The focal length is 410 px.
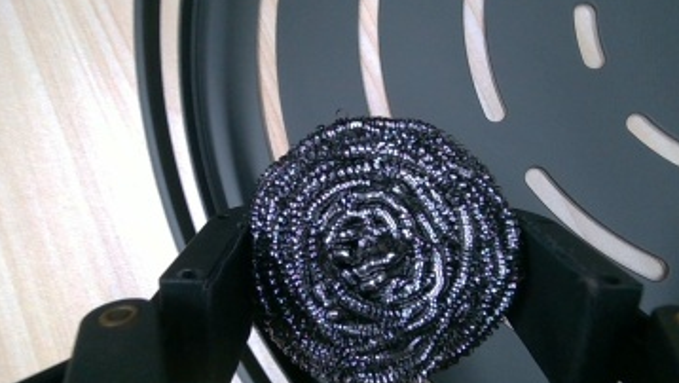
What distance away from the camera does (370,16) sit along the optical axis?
163 millimetres

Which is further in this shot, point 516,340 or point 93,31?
point 93,31

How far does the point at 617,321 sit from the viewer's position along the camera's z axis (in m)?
0.063

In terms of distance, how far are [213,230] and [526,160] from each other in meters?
0.117

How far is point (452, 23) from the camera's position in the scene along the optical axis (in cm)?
16.0

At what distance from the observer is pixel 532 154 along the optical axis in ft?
0.493

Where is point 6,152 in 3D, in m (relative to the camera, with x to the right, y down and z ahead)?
(-0.139, -0.016, 0.170)

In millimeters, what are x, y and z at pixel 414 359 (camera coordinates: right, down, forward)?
(13, 29, 71)

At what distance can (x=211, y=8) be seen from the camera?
166 mm

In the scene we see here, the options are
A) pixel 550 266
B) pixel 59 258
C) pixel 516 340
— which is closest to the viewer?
pixel 550 266

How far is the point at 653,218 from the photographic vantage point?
143 millimetres

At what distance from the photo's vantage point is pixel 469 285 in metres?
0.072

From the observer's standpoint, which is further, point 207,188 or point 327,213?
point 207,188

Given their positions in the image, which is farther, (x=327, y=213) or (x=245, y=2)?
(x=245, y=2)

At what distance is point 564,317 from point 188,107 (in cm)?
14.5

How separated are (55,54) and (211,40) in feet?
0.230

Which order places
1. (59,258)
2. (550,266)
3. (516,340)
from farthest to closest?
(59,258)
(516,340)
(550,266)

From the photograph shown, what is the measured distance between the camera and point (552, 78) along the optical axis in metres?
0.153

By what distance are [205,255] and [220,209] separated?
86 millimetres

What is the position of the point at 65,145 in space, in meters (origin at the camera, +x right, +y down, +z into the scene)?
(-0.113, -0.019, 0.168)

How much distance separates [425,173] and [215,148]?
0.347ft

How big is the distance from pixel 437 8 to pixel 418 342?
135 mm

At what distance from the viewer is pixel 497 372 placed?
0.459 feet
